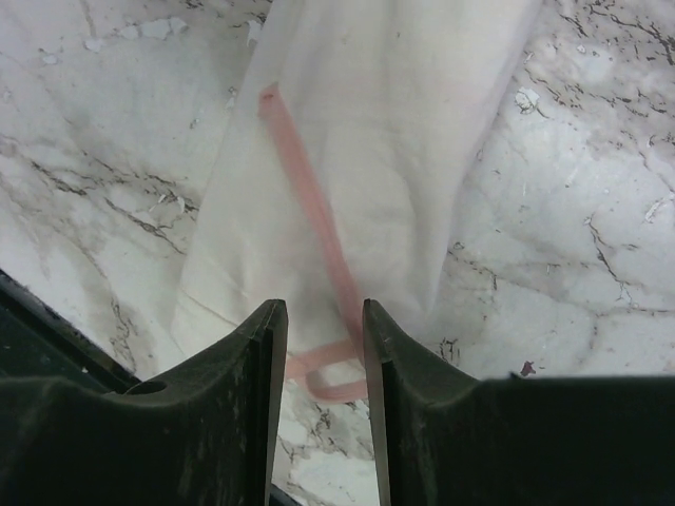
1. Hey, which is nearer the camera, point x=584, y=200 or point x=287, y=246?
Point x=584, y=200.
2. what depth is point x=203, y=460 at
61 mm.
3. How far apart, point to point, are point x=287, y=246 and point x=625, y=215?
127 mm.
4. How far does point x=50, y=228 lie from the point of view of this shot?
202 mm.
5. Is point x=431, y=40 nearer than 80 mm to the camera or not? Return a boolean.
False
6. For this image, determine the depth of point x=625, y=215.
145 mm.
